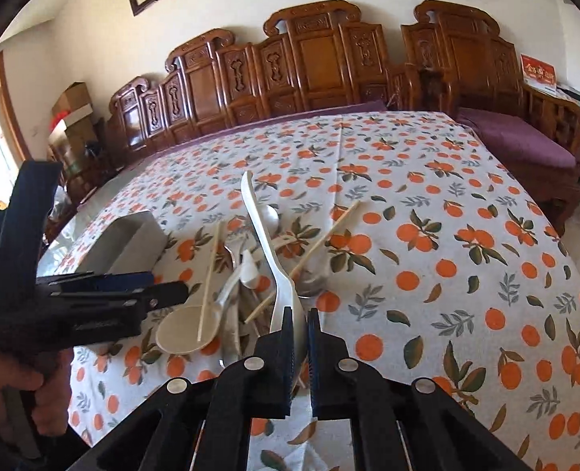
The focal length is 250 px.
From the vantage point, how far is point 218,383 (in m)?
0.066

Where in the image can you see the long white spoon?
(262, 233)

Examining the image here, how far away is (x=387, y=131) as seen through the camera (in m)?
0.475

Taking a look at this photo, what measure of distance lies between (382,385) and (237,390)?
46 millimetres

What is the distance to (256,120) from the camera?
4.314 feet

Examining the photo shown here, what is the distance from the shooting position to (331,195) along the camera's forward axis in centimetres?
32.6

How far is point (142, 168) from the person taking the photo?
81.2cm

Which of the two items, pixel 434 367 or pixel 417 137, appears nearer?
pixel 434 367

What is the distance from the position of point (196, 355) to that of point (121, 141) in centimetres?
215.2

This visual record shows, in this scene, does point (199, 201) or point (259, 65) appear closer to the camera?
point (199, 201)

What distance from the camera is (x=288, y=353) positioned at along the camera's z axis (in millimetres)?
85

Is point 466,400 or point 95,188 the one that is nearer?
point 466,400

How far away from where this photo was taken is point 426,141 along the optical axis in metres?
0.407

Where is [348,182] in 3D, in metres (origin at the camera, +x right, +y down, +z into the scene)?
(0.083, -0.076, 0.341)

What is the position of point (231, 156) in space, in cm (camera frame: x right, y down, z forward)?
(-13.9, -18.7, 55.5)

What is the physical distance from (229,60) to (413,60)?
1.017 metres

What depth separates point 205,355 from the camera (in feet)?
0.623

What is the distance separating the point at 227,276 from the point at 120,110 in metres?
2.089
